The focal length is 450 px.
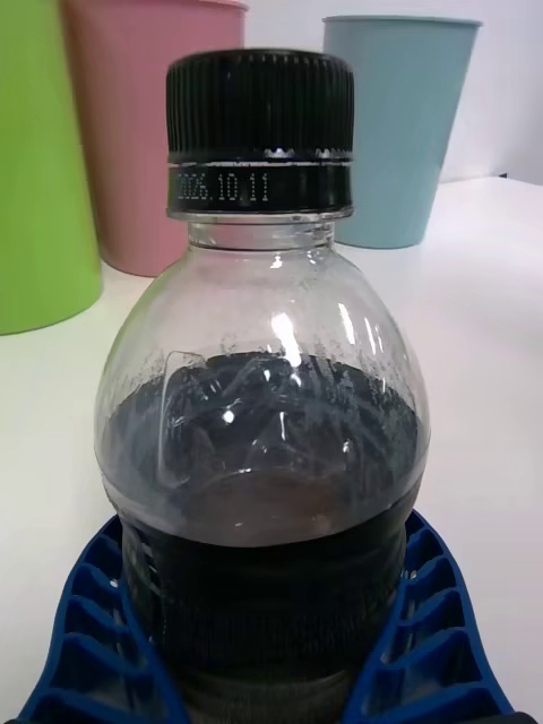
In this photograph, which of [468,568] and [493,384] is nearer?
[468,568]

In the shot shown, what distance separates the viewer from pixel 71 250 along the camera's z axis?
0.35 metres

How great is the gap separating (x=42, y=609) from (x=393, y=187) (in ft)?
1.58

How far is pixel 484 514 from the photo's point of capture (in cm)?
21.5

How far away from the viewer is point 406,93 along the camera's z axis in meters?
0.43

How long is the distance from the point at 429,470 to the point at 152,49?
354 millimetres

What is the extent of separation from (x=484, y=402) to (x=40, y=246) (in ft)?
1.09

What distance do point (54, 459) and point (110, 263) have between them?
0.905 feet

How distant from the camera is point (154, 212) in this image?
1.321 feet

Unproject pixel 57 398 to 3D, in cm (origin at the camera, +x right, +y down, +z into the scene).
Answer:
(-13.4, 2.2, 28.0)

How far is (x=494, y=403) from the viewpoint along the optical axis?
28.7 centimetres

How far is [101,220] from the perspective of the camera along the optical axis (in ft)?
1.41

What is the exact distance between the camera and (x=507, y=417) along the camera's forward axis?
0.27m

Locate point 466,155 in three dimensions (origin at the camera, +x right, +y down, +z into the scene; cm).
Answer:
(36.3, -38.6, 81.4)

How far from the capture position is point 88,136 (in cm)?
38.1

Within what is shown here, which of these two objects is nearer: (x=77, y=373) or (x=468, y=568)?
(x=468, y=568)

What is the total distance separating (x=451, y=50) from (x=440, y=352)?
1.002 ft

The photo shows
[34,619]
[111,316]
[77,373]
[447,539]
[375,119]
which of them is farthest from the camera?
[375,119]

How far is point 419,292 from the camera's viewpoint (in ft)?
1.40

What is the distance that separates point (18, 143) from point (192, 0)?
16.6 centimetres

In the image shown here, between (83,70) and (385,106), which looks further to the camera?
(385,106)

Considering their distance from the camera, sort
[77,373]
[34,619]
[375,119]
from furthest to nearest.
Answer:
[375,119], [77,373], [34,619]

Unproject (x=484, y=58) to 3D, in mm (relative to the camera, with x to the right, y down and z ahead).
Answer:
(350, -499, 717)
